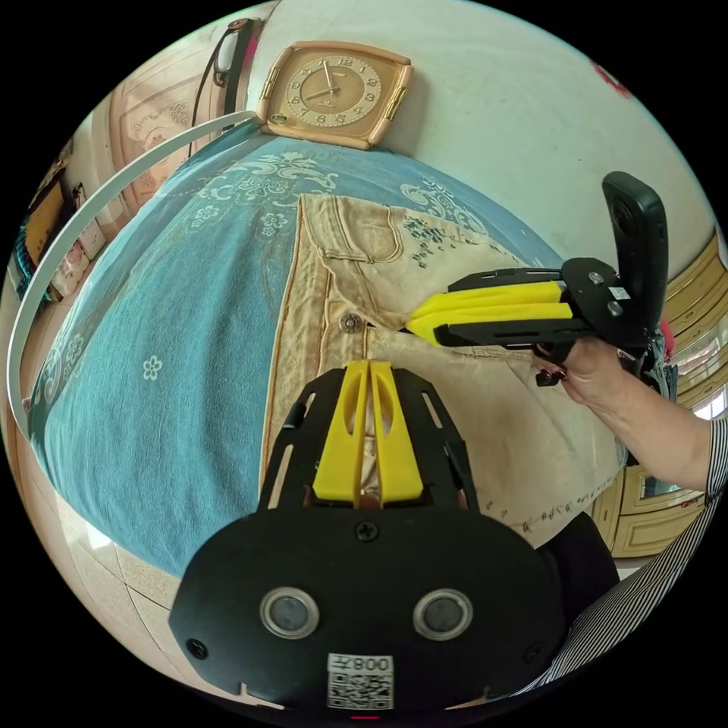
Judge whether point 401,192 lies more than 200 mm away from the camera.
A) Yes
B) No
A)
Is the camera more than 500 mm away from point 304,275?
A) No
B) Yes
A)
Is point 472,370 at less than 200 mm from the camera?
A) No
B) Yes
A)
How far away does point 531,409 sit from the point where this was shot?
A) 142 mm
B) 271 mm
B)
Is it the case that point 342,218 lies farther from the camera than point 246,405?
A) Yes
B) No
A)
